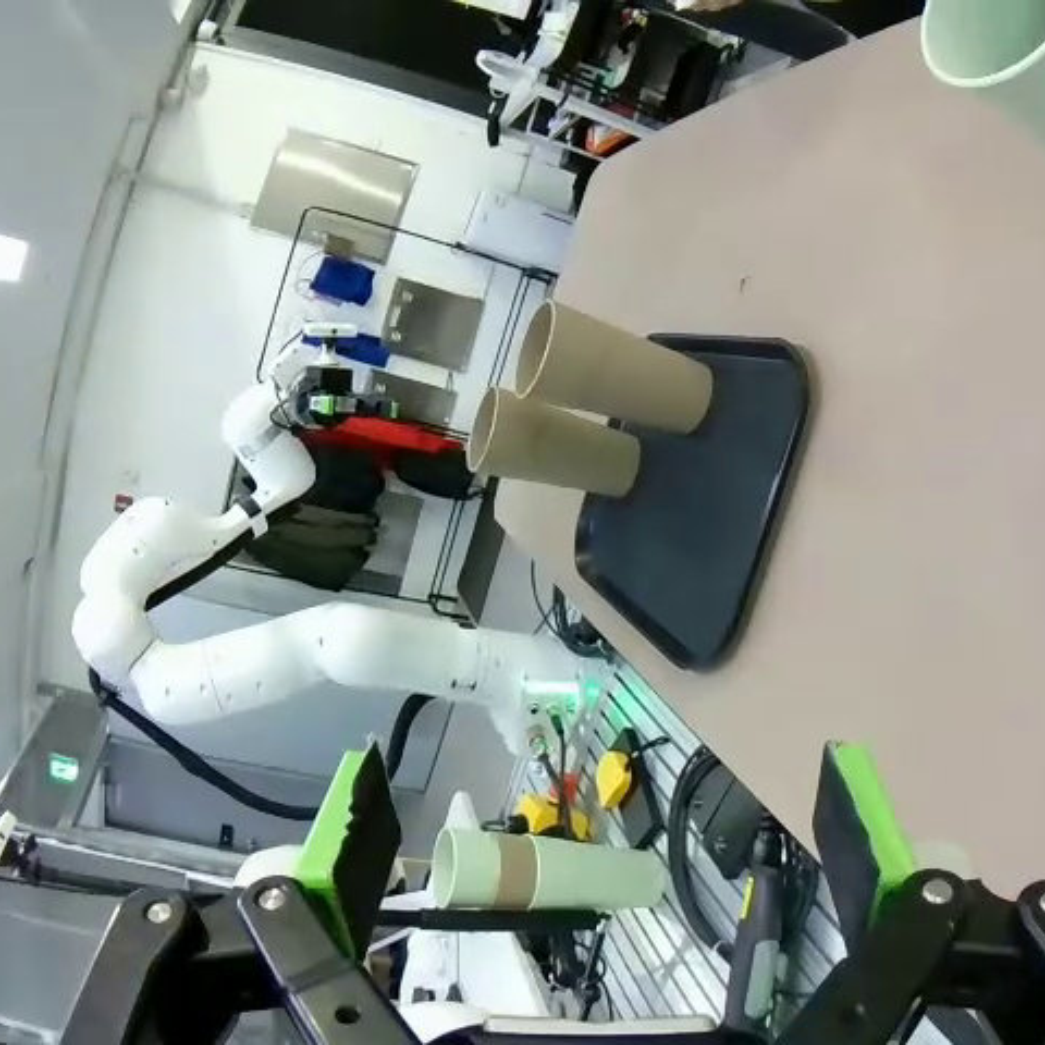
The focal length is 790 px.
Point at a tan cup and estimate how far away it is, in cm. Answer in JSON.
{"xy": [584, 364], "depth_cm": 61.6}
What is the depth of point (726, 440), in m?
0.634
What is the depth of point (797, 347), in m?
0.552
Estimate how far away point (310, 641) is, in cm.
97.5
